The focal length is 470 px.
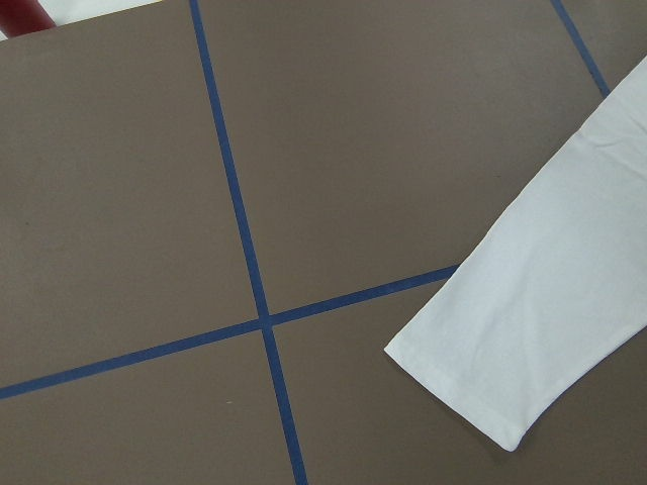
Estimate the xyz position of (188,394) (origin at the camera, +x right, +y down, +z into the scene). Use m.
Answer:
(-0.118, 0.131, 0.411)

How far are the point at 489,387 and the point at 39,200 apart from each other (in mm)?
465

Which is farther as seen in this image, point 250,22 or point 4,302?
point 250,22

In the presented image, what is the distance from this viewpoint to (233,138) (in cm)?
48.7

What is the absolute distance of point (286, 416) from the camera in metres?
0.403

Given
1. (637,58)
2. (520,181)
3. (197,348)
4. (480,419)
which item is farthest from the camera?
(637,58)

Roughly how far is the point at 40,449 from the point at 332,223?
0.323 metres

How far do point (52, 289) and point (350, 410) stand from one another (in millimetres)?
300

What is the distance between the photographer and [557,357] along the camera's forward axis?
1.346 feet

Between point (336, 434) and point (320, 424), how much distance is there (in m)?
0.015

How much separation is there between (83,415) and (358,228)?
0.973 feet

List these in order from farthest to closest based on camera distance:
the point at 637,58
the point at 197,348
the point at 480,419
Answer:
the point at 637,58 → the point at 197,348 → the point at 480,419

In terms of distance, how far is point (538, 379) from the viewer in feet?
1.327

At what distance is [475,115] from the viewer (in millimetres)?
487

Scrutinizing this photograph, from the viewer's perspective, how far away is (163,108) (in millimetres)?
501

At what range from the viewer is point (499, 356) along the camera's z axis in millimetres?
411

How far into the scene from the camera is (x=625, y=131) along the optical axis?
47.5cm

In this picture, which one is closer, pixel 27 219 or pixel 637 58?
pixel 27 219

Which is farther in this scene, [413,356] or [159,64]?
[159,64]

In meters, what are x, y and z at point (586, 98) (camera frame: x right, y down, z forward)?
(0.275, -0.154, 0.490)

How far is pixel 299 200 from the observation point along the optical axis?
1.521ft

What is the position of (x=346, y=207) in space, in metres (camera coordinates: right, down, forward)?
(0.022, -0.037, 0.460)

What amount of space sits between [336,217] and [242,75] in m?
0.195
